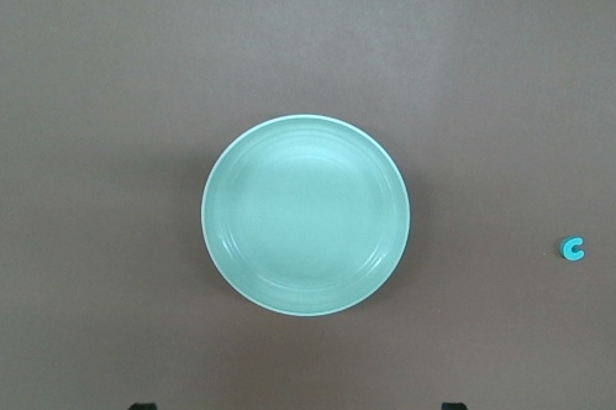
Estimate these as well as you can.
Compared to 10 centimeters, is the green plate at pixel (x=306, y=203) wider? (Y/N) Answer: Y
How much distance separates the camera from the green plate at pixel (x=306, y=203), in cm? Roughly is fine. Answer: about 47 centimeters
